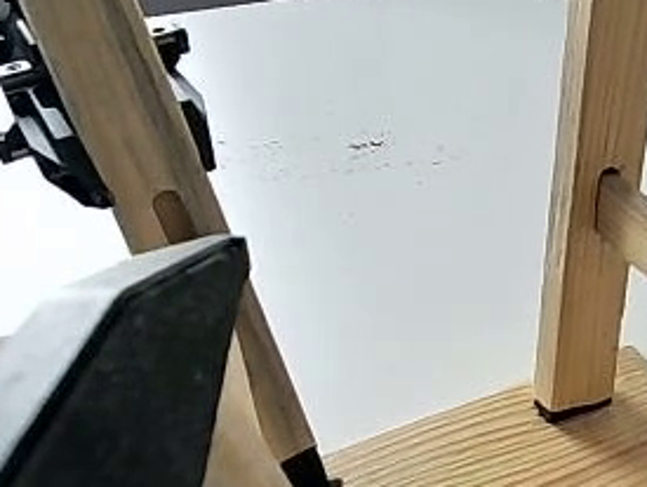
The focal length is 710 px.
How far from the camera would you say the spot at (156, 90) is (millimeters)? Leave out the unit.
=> 270
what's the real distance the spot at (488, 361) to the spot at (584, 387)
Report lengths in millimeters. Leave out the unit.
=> 86
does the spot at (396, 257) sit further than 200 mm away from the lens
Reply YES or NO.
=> YES.
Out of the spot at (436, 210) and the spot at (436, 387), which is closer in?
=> spot at (436, 387)
